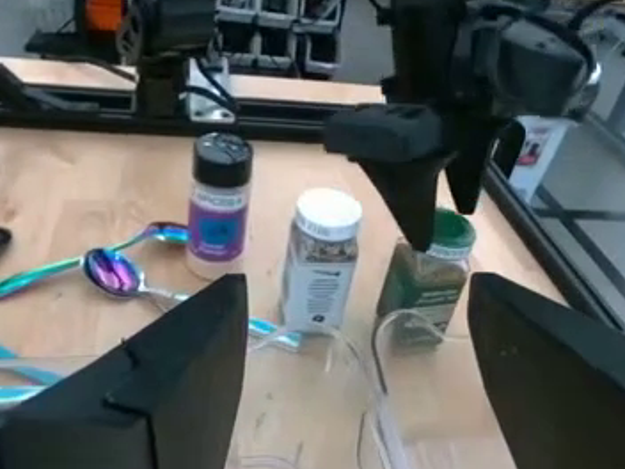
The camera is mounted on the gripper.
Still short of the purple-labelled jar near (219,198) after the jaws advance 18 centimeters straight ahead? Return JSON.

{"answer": true}

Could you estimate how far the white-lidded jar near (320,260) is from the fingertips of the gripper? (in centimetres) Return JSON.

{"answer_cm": 27.9}

